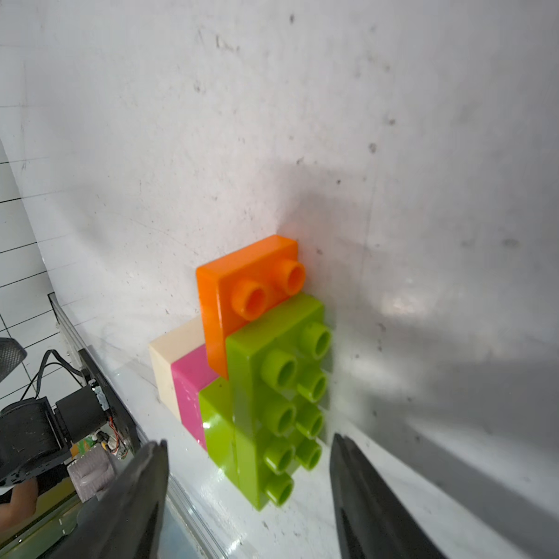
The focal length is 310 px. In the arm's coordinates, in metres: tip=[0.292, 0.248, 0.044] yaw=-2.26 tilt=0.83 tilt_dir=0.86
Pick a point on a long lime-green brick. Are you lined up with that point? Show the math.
Long lime-green brick: at (277, 386)
Spot straight below the gripper: (254, 455)
Gap right in the image ≈ 0.005 m
Gap up in the image ≈ 0.026 m
Image right, in the arm's axes = (cos(yaw), sin(yaw)) = (cos(-2.26), sin(-2.26)) = (-0.636, -0.772)
Image up, in the arm's axes = (-sin(yaw), cos(yaw)) = (0.772, -0.636)
Move = gap right × image right + gap up × image up = 0.005 × (-0.636, -0.772) + 0.026 × (0.772, -0.636) = (0.017, -0.020) m
Target = tip + move = (0.292, 0.248) + (0.017, -0.020) = (0.309, 0.228) m
Length of the move = √(0.017² + (-0.020)²) = 0.026 m
Lined up (within 0.02 m)? 0.026 ≥ 0.02, so no
